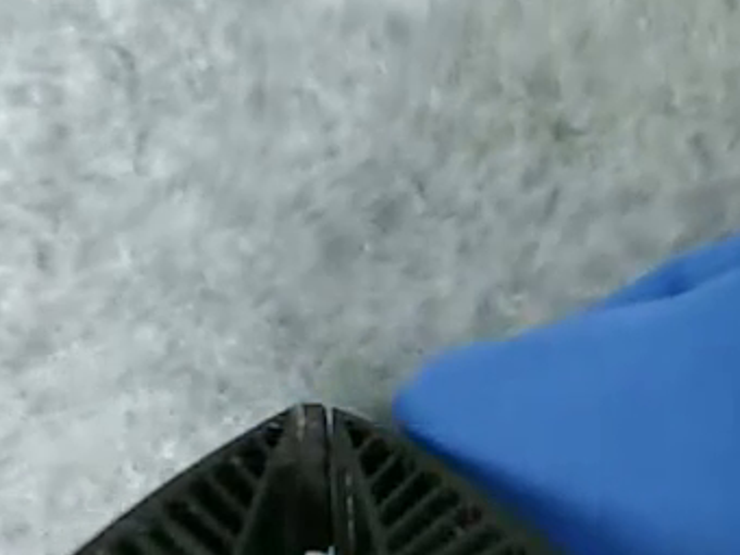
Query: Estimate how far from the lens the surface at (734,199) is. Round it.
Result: Looks like 13 cm.
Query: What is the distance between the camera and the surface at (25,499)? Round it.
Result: Roughly 13 cm from the viewpoint.
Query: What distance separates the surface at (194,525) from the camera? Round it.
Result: Looks like 10 cm.
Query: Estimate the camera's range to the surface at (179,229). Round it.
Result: Somewhere near 13 cm.
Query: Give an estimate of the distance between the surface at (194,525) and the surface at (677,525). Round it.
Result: Approximately 6 cm.
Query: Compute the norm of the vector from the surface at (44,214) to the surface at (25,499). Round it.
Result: Close to 4 cm.
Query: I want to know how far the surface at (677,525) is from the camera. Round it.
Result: Somewhere near 12 cm.
